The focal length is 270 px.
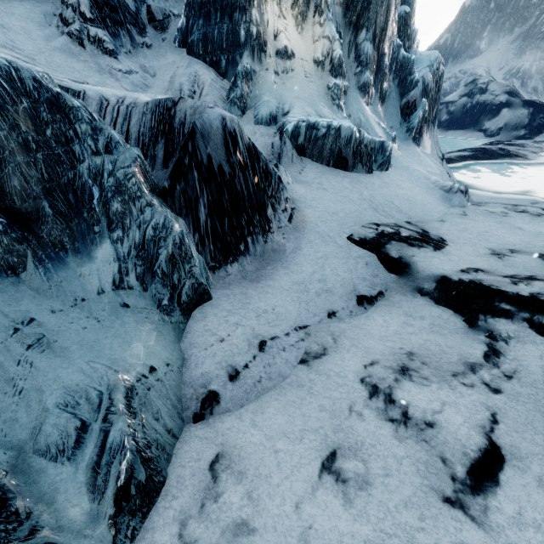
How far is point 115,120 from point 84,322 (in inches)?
155

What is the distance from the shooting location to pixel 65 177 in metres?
3.50

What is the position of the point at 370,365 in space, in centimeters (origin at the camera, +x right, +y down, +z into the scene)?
(145, 137, 402)

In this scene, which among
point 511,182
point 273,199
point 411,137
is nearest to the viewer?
point 273,199

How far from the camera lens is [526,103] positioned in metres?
31.2

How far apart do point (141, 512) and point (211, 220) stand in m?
3.90

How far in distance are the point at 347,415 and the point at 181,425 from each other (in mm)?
2067

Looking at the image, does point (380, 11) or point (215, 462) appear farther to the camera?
point (380, 11)

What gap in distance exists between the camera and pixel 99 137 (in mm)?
3746

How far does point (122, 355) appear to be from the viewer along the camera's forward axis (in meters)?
3.14

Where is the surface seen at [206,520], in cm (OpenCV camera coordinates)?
(-63, 241, 263)

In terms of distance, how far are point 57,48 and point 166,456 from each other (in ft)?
37.5

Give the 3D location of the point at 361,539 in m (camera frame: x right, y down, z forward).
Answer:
(0.81, 2.43, 2.47)

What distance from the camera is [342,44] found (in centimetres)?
1125

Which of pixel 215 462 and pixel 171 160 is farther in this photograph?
pixel 171 160

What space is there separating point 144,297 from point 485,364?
4.88 meters

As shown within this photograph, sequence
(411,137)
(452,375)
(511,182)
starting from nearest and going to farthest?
(452,375) → (411,137) → (511,182)

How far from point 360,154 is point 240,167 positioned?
237 inches

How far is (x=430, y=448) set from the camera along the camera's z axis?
304cm

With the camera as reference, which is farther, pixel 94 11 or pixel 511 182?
pixel 511 182

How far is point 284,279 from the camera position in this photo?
18.1 feet

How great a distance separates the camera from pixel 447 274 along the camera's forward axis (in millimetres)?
5633

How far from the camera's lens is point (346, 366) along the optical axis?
13.2 ft
